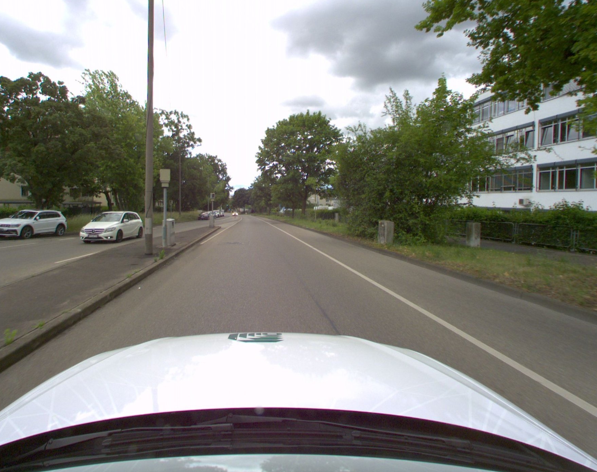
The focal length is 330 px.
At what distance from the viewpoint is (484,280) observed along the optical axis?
287 inches

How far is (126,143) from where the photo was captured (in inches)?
1229

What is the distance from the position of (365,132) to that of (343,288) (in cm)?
978

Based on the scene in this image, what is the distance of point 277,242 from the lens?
50.5ft

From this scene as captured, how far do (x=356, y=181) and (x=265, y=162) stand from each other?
2889cm

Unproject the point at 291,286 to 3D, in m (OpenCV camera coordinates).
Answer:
(-0.19, 0.98, 6.66)

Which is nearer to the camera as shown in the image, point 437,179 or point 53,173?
point 437,179

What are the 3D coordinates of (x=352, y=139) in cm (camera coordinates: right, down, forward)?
(233, -433, 1509)

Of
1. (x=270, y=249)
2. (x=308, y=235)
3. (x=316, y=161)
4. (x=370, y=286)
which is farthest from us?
(x=316, y=161)

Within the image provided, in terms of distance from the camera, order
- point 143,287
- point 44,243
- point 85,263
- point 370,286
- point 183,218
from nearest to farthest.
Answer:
1. point 143,287
2. point 370,286
3. point 85,263
4. point 44,243
5. point 183,218

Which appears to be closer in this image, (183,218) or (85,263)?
(85,263)

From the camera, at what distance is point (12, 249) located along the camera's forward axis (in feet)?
39.0

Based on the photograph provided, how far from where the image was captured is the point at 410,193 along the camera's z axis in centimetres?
1404

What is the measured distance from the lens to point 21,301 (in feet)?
15.1

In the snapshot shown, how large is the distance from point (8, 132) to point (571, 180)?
42285 mm

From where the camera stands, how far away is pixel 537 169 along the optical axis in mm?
30834

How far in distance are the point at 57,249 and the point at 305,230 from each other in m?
16.3

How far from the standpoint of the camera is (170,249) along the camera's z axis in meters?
11.1

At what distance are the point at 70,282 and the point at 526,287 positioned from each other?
8.38 meters

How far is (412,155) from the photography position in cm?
1397

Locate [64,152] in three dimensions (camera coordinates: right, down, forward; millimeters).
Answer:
(-16533, -5703, 20606)

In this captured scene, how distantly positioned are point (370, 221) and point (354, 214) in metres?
0.83

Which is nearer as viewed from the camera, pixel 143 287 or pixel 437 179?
pixel 143 287
